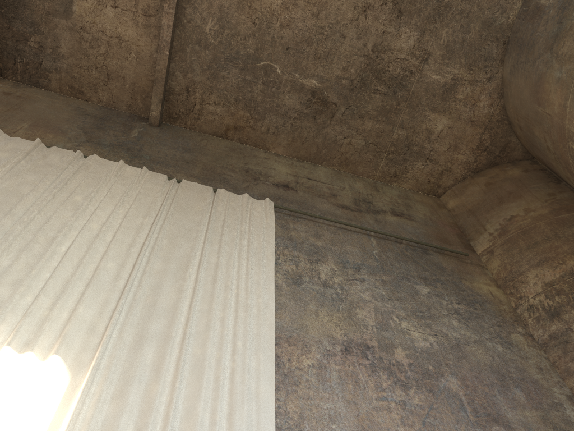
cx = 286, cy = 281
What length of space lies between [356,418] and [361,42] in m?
7.46

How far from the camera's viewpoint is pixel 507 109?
10030 millimetres

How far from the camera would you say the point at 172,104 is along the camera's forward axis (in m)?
9.90

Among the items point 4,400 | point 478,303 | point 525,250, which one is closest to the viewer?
point 4,400

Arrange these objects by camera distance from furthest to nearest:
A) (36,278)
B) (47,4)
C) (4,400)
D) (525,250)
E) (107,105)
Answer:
(107,105) > (47,4) > (525,250) > (36,278) > (4,400)

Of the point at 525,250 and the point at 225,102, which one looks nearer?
the point at 525,250

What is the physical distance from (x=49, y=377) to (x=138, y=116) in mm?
7364

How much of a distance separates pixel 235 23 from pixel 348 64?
2259 mm

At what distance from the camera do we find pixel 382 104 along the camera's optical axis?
32.8ft

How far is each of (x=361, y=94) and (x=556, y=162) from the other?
12.7ft

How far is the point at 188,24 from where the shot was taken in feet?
29.9

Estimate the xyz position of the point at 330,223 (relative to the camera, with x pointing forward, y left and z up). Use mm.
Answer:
(8385, -739, 1005)

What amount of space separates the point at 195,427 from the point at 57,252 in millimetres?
2699

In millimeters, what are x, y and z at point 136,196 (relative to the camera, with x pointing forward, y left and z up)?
(6901, 2109, 1204)

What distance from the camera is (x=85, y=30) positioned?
29.9 feet

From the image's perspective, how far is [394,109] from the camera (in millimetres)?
10070

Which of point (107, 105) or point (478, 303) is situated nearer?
point (478, 303)

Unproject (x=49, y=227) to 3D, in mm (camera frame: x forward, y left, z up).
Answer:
(5658, 2726, 633)

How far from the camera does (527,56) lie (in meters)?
8.71

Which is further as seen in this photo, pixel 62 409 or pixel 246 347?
pixel 246 347

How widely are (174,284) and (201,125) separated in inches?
225

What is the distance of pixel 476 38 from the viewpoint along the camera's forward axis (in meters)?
9.37

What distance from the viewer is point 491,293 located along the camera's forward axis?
7.92 m
